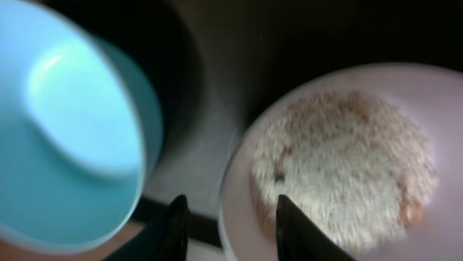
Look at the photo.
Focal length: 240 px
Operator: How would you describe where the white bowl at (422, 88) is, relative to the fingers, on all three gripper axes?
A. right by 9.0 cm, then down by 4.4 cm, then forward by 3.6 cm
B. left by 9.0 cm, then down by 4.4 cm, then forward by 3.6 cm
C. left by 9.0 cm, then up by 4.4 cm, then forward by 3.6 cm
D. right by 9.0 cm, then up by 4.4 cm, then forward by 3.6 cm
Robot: D.
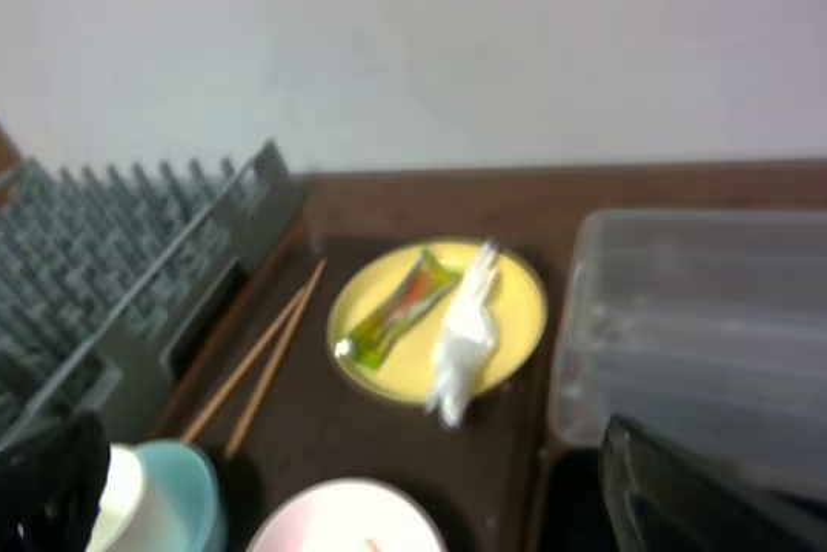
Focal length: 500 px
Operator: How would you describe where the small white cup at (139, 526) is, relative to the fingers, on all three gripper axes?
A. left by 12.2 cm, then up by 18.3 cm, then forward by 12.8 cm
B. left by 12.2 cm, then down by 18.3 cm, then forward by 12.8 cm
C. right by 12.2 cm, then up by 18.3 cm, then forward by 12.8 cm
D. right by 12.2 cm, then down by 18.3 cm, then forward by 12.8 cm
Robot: B.
